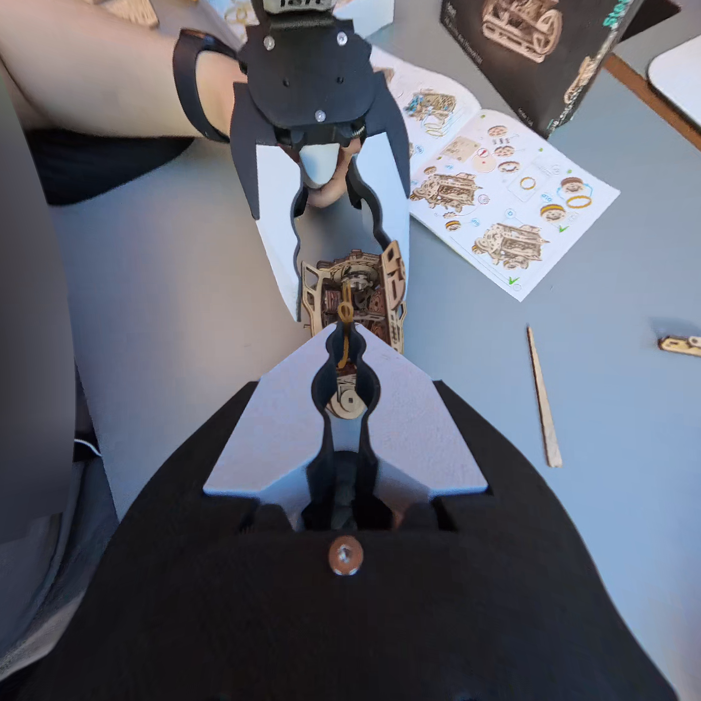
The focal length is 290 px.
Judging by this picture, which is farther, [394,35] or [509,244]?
[394,35]

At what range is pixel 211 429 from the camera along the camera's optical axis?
7.9cm

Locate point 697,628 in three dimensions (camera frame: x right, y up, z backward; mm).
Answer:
(217, -174, -184)

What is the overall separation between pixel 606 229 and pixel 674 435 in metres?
0.171

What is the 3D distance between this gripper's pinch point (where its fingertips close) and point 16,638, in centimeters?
31.5

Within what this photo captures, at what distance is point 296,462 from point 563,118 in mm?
377

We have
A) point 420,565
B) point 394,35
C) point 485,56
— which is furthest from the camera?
point 394,35

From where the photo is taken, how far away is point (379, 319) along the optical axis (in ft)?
0.616

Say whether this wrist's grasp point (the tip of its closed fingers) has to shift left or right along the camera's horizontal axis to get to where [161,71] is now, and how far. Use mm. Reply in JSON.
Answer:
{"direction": "left", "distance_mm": 146}

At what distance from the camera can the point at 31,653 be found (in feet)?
0.800

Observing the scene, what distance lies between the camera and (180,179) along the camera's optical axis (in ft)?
0.995

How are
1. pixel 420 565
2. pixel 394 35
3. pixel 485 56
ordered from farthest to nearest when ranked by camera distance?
1. pixel 394 35
2. pixel 485 56
3. pixel 420 565

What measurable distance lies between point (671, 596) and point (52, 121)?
2.001 ft

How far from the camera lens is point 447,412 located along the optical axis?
84 millimetres

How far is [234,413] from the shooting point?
84 mm

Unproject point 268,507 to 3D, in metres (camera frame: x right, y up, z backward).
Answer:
(-0.017, -0.032, -0.060)

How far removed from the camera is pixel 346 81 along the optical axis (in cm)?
16.8

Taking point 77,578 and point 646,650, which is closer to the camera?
point 646,650

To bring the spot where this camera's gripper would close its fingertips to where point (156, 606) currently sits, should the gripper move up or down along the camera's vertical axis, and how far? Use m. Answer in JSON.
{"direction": "down", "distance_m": 0.052}

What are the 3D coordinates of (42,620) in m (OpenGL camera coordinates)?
(-0.233, -0.204, -0.222)

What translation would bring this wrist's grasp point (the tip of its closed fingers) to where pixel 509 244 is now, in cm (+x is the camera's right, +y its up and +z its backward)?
(14.0, 8.0, -10.3)

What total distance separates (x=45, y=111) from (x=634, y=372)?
1.762 feet

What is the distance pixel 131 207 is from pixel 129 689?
1.235 ft

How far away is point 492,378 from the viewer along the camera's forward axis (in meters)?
0.230

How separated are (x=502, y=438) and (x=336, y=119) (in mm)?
189

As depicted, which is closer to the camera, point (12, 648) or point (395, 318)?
point (395, 318)

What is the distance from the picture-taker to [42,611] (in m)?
0.217
